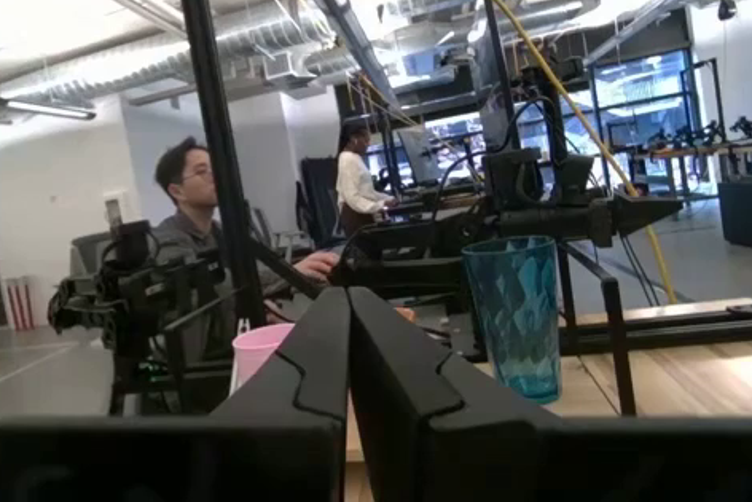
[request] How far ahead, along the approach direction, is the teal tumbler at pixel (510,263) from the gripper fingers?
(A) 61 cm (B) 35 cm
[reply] B
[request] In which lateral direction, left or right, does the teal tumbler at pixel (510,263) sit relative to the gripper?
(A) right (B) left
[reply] A
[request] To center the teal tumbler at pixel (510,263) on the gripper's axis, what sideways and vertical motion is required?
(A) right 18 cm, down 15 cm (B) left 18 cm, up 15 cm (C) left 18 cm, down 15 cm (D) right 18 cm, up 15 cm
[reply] A
